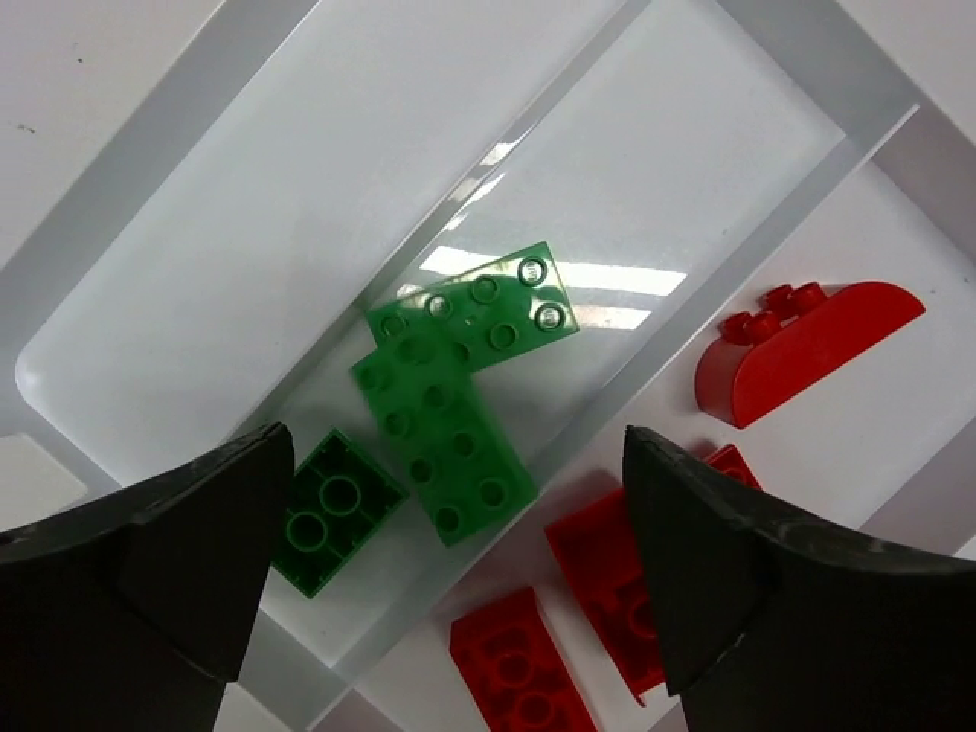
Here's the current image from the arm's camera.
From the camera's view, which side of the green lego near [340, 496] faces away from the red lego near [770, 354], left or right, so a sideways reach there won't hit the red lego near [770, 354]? left
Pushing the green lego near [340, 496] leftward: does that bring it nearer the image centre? no
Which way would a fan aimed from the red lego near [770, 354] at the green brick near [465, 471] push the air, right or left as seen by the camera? left
